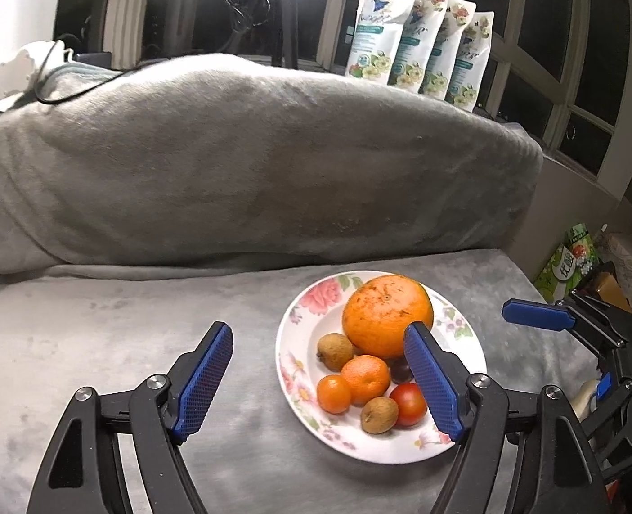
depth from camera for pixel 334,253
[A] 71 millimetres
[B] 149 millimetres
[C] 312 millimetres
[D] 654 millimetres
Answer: C
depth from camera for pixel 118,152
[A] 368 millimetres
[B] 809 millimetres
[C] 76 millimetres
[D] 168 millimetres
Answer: D
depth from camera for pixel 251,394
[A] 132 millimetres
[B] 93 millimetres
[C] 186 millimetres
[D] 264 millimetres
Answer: C
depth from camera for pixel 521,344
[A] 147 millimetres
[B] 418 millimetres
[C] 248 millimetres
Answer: C
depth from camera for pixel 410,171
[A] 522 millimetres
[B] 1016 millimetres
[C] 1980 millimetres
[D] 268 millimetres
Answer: D
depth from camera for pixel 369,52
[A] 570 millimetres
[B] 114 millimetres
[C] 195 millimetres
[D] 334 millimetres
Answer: D
